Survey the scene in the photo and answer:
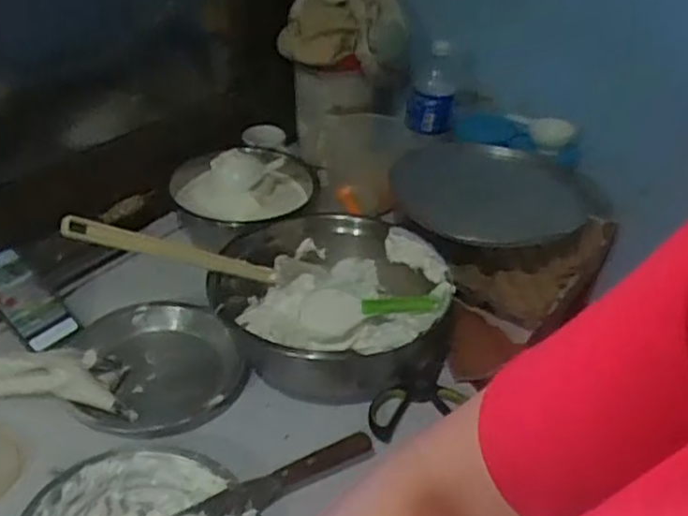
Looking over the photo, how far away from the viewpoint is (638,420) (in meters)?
0.269

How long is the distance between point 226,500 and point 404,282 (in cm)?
36.0

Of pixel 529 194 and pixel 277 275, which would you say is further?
pixel 529 194

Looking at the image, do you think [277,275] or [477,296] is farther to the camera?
[477,296]

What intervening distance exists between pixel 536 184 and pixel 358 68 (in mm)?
422

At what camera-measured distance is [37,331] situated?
0.923m

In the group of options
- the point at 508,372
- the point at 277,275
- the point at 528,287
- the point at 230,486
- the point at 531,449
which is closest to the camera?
the point at 531,449

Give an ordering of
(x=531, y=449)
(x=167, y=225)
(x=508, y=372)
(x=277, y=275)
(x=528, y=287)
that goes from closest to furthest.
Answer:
(x=531, y=449), (x=508, y=372), (x=277, y=275), (x=528, y=287), (x=167, y=225)

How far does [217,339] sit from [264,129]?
1.652 ft

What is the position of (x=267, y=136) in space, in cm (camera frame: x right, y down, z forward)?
(-14.6, -23.0, 129.7)

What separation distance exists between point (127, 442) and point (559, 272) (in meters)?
0.691

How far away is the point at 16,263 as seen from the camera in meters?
0.935

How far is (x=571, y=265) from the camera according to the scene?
3.538 ft

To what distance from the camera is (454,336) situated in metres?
0.969

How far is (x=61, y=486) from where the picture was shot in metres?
0.729

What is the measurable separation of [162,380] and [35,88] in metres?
0.558

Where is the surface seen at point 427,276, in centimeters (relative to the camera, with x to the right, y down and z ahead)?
(11.2, 2.6, 91.8)

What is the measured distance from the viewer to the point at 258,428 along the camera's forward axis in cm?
86.3

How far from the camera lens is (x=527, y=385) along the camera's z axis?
1.096ft

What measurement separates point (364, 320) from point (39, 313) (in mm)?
462

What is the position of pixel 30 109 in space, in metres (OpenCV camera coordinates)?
(-0.528, -0.250, 1.143)

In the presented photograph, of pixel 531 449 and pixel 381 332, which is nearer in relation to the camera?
pixel 531 449

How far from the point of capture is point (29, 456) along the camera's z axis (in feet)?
2.593
